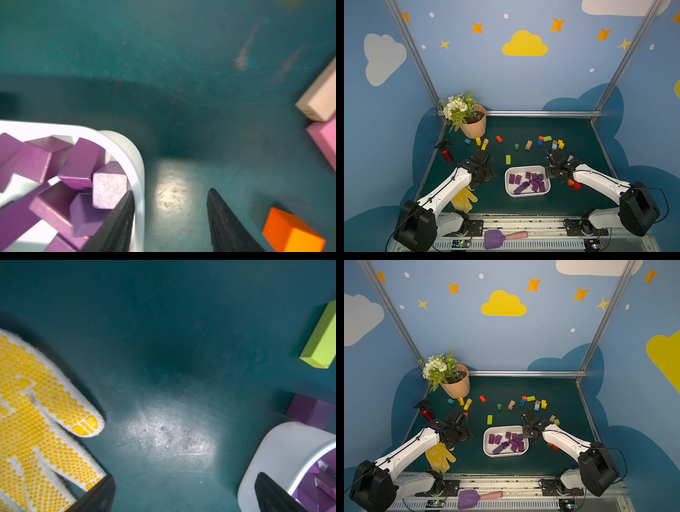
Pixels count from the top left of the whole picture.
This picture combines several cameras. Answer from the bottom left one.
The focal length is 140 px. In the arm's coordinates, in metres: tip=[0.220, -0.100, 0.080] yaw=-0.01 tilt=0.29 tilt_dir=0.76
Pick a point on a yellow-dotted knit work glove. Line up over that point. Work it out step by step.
Yellow-dotted knit work glove: pixel (29, 402)
Going straight down, the gripper lands at: (171, 426)
Offset right in the picture ≈ -0.123 m
Offset up in the picture ≈ 0.038 m
Picture right, in the arm's axes = (cos(yaw), sin(yaw)) = (cos(-0.01), sin(-0.01)) = (1.000, -0.010)
Picture up, in the arm's axes = (-sin(yaw), cos(yaw)) = (0.010, 1.000)
Move = offset right × picture right + offset up × picture up = -0.123 × (1.000, -0.010) + 0.038 × (0.010, 1.000) = (-0.123, 0.039) m
New position = tip + move = (0.220, -0.100) + (-0.123, 0.039) = (0.097, -0.061) m
Distance to move = √((-0.123)² + 0.039²) = 0.129 m
Lined up to begin with (within 0.02 m)? 0.129 ≥ 0.02, so no
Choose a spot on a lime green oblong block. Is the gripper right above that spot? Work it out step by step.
Lime green oblong block: pixel (330, 334)
Going straight down, the gripper lands at: (171, 426)
Offset right in the picture ≈ 0.167 m
Offset up in the picture ≈ 0.093 m
Picture right, in the arm's axes = (cos(yaw), sin(yaw)) = (cos(-0.01), sin(-0.01)) = (1.000, -0.010)
Picture up, in the arm's axes = (-sin(yaw), cos(yaw)) = (0.010, 1.000)
Move = offset right × picture right + offset up × picture up = 0.167 × (1.000, -0.010) + 0.093 × (0.010, 1.000) = (0.168, 0.091) m
New position = tip + move = (0.220, -0.100) + (0.168, 0.091) = (0.388, -0.009) m
Distance to move = √(0.168² + 0.091²) = 0.191 m
Lined up (within 0.02 m)? 0.191 ≥ 0.02, so no
